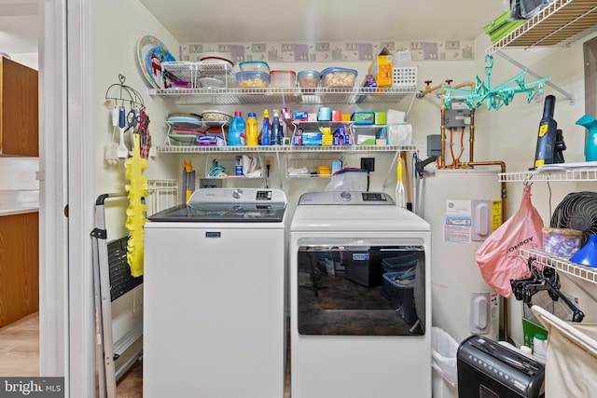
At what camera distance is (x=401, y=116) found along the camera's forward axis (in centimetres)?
213

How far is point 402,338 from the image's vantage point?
1.48 meters

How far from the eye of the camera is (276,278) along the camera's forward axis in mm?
1482

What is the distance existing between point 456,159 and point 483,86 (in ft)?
2.54

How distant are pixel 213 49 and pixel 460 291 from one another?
262cm

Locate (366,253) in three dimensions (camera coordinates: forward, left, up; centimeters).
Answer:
(144, -34, -28)

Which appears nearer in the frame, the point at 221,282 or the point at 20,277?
the point at 221,282

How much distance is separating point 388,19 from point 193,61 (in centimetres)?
160

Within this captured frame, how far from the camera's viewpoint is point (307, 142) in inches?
82.8

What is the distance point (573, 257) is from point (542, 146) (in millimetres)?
464

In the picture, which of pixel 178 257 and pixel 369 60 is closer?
pixel 178 257

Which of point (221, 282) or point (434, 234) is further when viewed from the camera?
point (434, 234)

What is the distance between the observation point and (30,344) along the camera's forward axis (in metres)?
2.14

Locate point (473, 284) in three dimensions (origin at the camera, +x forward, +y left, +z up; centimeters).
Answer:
(178, -108, -53)

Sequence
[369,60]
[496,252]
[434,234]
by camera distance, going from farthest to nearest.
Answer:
[369,60], [434,234], [496,252]

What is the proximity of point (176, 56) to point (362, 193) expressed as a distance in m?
1.91

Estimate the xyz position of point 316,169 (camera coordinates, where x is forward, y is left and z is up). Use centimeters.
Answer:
(234, -15, 24)

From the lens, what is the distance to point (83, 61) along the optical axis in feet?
4.82

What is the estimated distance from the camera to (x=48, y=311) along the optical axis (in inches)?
58.8

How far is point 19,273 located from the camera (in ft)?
8.45

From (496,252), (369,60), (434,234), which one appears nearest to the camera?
(496,252)

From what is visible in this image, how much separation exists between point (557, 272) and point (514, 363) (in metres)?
0.53

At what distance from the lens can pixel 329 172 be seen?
7.36 ft
